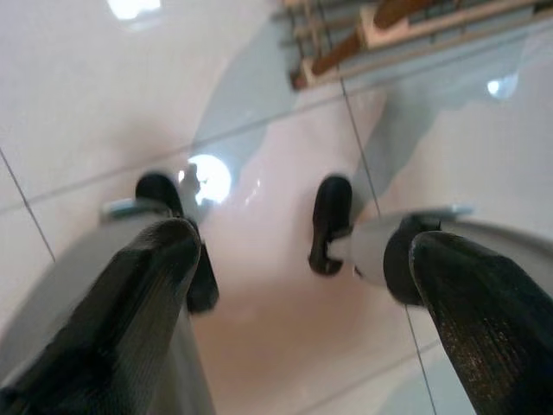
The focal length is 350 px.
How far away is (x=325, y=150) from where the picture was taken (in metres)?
0.639

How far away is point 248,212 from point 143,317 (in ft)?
1.826

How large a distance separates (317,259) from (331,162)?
0.604 feet

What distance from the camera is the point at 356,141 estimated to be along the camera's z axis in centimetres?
65.0

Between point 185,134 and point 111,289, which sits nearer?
point 111,289

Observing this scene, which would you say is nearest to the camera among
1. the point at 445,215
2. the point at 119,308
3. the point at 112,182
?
the point at 119,308

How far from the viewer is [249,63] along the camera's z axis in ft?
1.937

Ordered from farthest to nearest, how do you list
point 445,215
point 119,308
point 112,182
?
point 112,182 → point 445,215 → point 119,308

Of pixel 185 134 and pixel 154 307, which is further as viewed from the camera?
pixel 185 134

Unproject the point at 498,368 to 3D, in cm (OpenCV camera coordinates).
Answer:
(4.3, 3.1, 6.9)

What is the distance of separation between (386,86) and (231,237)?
0.396 meters

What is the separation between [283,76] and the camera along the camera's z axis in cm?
60.6

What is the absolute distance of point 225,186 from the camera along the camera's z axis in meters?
0.610

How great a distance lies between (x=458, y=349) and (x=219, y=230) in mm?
554

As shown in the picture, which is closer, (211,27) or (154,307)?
(154,307)

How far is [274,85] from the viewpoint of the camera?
1.983 feet

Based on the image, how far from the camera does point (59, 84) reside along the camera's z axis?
1.751 feet

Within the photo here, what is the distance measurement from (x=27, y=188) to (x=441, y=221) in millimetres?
588

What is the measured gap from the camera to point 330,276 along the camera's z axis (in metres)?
0.684

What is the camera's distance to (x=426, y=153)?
0.682 metres

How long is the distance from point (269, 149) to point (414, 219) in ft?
1.043

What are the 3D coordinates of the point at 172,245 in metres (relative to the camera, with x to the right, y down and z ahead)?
(-0.026, 0.009, 0.085)

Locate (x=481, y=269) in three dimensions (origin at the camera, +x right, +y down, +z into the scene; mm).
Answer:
(42, 12, 72)
